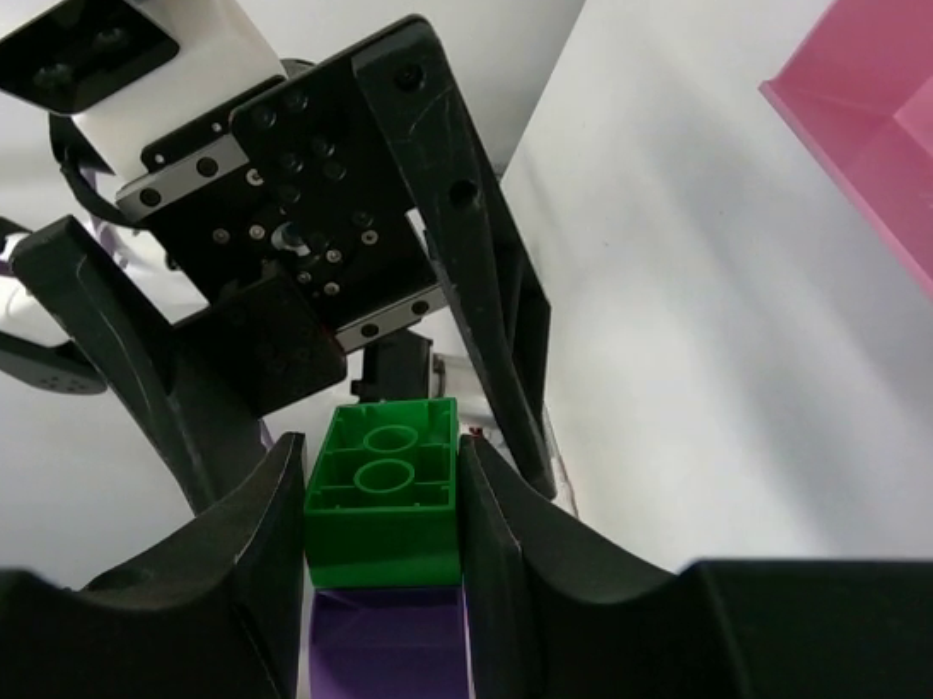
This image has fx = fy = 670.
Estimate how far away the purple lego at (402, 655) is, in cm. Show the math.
Actual span ≈ 2.9 cm
Edges: (311, 655), (464, 655)
Span in pixels = 464 - 311 = 153 px
Depth = focal length × actual span / span in pixels = 670 × 2.9 / 153 = 12.7 cm
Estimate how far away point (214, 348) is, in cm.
22.5
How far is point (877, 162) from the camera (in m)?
0.270
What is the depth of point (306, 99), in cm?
18.1
